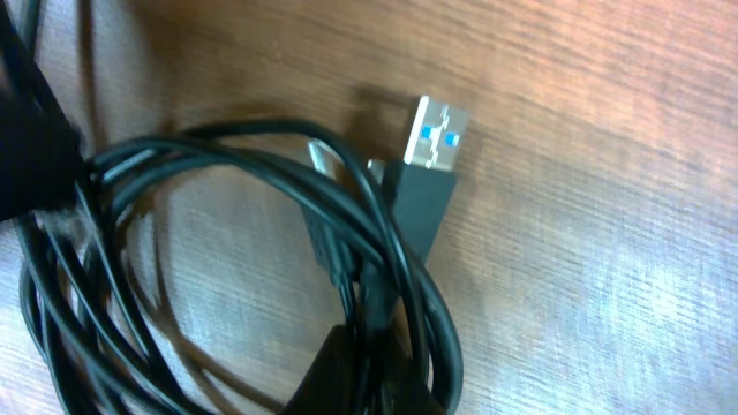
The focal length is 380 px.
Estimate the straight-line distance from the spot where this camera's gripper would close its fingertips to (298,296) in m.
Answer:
0.02

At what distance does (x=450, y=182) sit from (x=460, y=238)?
16 millimetres

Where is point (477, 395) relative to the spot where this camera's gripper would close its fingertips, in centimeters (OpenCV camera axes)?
(3.0, 1.5, 0.3)

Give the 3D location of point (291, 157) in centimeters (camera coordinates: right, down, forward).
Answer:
(-1.9, -1.2, 9.4)

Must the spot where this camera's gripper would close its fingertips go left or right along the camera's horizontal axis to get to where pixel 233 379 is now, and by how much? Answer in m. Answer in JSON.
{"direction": "left", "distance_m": 0.036}

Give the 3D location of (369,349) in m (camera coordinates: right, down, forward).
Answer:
(0.001, 0.033, 0.087)

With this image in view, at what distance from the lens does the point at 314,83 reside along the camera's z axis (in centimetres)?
9.1

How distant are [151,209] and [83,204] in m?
0.01

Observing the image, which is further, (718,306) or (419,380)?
(718,306)

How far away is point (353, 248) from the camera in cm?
8.4

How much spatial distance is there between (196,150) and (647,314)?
117 millimetres

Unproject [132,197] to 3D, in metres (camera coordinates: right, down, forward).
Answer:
(-0.059, -0.002, 0.095)

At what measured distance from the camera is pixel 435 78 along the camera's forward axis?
8.9 centimetres

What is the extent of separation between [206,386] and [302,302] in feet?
0.12

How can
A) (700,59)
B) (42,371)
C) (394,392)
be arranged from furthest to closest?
(42,371) > (700,59) > (394,392)

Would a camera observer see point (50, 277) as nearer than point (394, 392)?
No

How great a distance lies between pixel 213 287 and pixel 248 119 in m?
0.04

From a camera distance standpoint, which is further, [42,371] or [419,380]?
[42,371]

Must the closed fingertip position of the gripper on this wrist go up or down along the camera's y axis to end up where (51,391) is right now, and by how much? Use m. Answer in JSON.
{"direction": "down", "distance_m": 0.018}

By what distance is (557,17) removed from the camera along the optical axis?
0.09 meters

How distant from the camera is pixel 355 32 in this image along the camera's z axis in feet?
0.29

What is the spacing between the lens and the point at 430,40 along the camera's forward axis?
0.09m

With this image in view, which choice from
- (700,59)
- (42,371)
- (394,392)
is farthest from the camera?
(42,371)

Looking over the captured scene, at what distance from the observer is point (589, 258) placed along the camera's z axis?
0.09 metres

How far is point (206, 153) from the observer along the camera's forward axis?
87mm

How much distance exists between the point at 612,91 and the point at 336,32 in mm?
67

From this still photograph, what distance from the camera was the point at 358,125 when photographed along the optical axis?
9.2 cm
